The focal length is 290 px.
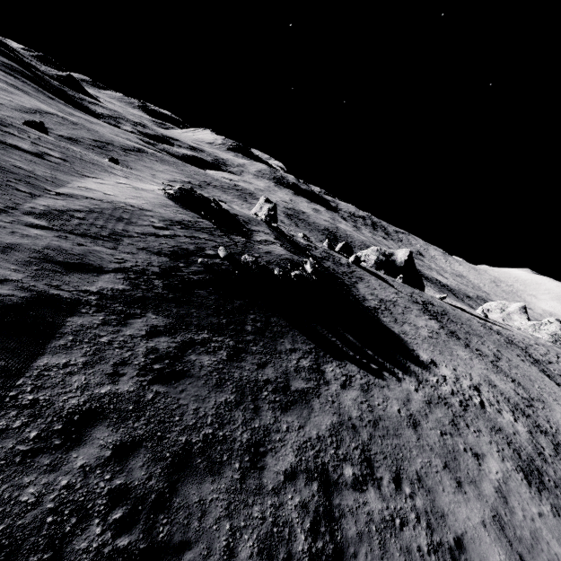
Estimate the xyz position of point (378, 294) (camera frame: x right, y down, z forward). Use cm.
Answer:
(1047, 155, 3054)

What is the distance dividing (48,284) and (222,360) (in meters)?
5.79

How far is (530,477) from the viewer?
1272 cm

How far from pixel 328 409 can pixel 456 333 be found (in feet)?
89.9

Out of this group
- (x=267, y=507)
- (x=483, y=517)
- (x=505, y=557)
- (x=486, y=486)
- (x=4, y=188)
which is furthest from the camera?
(x=4, y=188)

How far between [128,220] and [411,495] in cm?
1703

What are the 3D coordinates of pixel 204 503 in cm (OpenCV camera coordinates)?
(-153, 449, 578)

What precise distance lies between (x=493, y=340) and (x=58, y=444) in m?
45.1

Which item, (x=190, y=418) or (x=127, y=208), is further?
(x=127, y=208)

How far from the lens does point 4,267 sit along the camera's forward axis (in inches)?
329

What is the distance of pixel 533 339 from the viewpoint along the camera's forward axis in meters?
55.0

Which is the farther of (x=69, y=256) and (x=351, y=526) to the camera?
(x=69, y=256)

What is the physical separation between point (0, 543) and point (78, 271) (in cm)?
809

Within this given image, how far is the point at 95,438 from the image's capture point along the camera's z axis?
18.6ft

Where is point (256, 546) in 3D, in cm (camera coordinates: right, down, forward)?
(-47, 522, 562)

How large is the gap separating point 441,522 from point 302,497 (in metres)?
4.85

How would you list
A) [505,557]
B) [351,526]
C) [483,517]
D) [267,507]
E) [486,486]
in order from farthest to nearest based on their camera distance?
[486,486]
[483,517]
[505,557]
[351,526]
[267,507]

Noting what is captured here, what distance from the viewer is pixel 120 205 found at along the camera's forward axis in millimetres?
16132

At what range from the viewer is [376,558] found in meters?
6.66

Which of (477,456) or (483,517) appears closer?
(483,517)

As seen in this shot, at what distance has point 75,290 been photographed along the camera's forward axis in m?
9.31

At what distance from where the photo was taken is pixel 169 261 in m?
14.1

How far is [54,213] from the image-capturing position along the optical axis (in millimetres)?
12547
